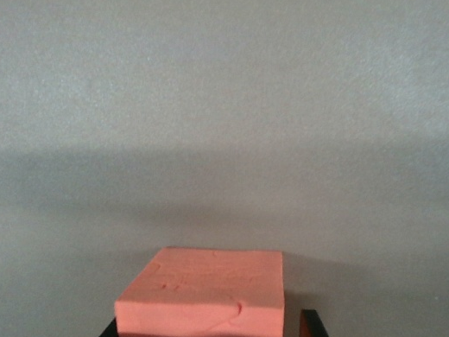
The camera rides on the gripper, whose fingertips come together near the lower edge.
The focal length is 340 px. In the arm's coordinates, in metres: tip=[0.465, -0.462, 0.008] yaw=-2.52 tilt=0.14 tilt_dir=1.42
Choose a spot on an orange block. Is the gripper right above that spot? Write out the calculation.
Orange block: at (204, 333)
Spot straight below the gripper: (220, 333)
Error right in the image: about 0.001 m
Error up in the image: about 0.022 m
Image right, in the arm's axes = (cos(yaw), sin(yaw)) = (cos(-2.52), sin(-2.52)) = (-0.813, -0.582)
Image up, in the arm's axes = (-sin(yaw), cos(yaw)) = (0.582, -0.813)
Move = error right * image right + error up * image up = 0.001 * (-0.813, -0.582) + 0.022 * (0.582, -0.813) = (0.012, -0.018) m
Target = tip + move = (0.465, -0.462) + (0.012, -0.018) = (0.477, -0.480) m
Length of the move = sqrt(0.012^2 + (-0.018)^2) = 0.022 m
Lined up (within 0.02 m)? 0.022 >= 0.02, so no
